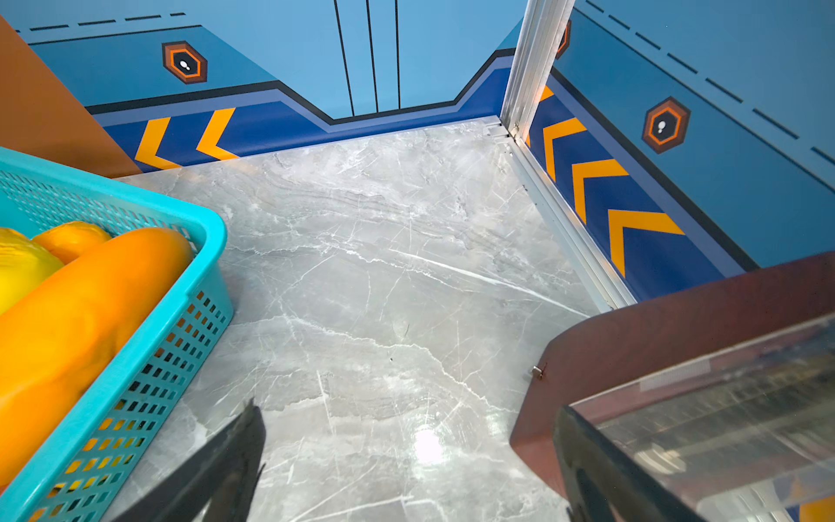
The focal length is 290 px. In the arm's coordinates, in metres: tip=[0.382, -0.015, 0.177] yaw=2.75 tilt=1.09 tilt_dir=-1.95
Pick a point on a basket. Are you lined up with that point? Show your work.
Basket: at (65, 488)
Spot straight below the gripper: (413, 456)
Error right in the image: about -0.200 m
Error up in the image: about -0.020 m
Image right, in the arm's axes = (cos(yaw), sin(yaw)) = (cos(2.75), sin(2.75)) = (-0.924, 0.382)
Image up, in the arm's axes = (-sin(yaw), cos(yaw)) = (-0.382, -0.924)
Move = error right * image right + error up * image up = -0.200 * (-0.924, 0.382) + (-0.020) * (-0.382, -0.924) = (0.192, -0.058) m
Goal = tip + move = (0.382, -0.015) + (0.192, -0.058) = (0.574, -0.073) m
Length of the move = sqrt(0.192^2 + (-0.058)^2) = 0.201 m
Lined up (within 0.02 m)? 0.201 >= 0.02, so no
